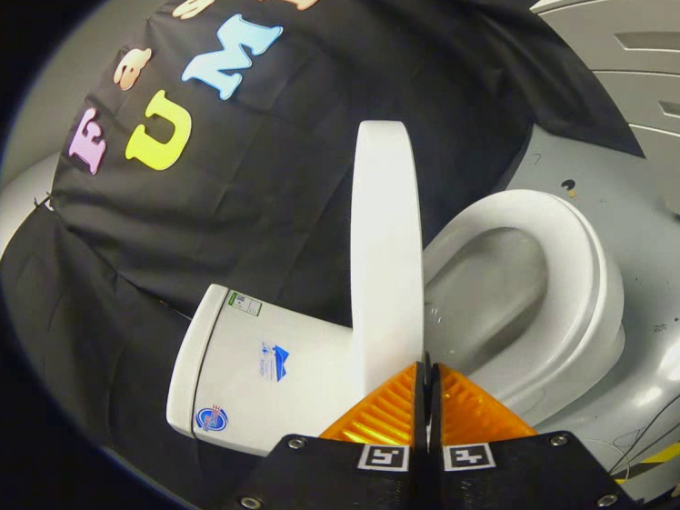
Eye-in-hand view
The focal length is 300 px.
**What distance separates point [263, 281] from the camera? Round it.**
It's 117 centimeters away.

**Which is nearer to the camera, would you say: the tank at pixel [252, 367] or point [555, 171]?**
The tank at pixel [252, 367], I think.

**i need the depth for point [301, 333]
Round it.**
I'd estimate 53 centimeters.

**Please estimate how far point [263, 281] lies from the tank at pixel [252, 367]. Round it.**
approx 77 centimeters

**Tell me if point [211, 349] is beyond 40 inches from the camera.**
no

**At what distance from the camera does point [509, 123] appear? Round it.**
It's roughly 92 centimeters from the lens.

